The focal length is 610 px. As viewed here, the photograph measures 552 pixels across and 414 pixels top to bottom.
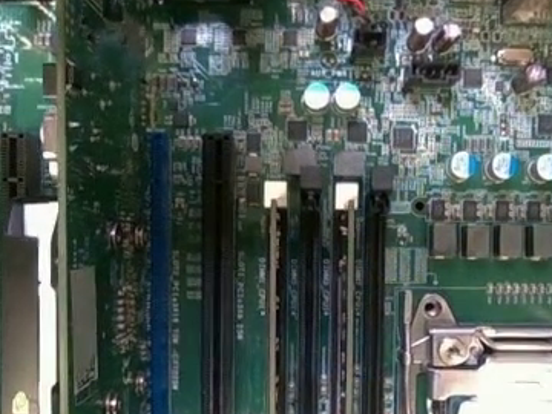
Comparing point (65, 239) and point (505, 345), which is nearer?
point (65, 239)

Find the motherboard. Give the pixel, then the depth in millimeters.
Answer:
[522, 62], 191 millimeters

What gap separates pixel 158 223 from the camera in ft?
0.632

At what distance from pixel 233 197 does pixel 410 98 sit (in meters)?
0.063

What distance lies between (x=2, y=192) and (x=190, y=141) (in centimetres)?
6.1

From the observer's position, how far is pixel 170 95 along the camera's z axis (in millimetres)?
195

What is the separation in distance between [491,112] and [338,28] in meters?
0.055

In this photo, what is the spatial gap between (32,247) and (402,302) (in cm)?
11.2

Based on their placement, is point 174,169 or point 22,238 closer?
point 22,238

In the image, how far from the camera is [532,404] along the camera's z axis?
0.179 meters

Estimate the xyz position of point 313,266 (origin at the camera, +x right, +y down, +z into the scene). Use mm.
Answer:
(12, 18, 186)

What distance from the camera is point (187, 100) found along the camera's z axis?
0.195 meters

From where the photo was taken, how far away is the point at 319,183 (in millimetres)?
174

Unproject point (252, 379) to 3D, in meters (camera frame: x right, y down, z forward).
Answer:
(-0.007, 0.055, 0.188)

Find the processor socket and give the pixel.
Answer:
(522, 399)

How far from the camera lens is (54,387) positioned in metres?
0.121

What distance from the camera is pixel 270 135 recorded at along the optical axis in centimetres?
19.3

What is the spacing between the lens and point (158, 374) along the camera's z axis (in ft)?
0.606

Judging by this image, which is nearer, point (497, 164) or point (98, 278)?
point (98, 278)
